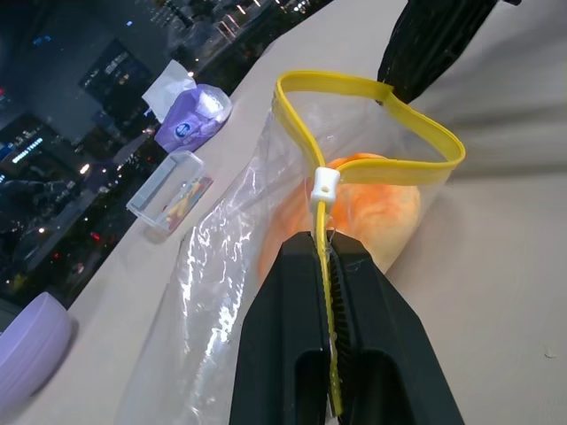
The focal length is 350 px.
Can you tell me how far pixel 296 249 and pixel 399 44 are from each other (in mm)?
133

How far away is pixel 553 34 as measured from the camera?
0.20 m

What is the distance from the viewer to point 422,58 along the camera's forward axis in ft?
0.54

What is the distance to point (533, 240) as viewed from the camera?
0.13 metres

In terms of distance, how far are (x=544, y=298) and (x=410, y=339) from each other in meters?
0.09

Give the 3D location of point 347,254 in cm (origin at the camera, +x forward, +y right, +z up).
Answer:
(7.8, 1.4, -0.9)

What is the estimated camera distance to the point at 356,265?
75 mm

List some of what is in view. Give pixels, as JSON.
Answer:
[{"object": "clear plastic bag", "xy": [266, 231]}]

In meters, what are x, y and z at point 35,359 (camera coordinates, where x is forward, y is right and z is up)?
(0.373, -0.264, -0.153)

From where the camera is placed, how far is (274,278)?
7.6 cm

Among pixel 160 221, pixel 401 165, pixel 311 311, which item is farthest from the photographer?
pixel 160 221

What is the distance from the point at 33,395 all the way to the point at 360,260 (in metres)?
0.49

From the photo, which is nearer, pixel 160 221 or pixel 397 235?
pixel 397 235

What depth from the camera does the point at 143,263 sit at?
17.40 inches

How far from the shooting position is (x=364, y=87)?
16.8 centimetres

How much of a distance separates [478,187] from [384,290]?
0.402 feet

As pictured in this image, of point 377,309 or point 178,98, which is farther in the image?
point 178,98

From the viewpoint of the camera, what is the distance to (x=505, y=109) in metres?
0.18
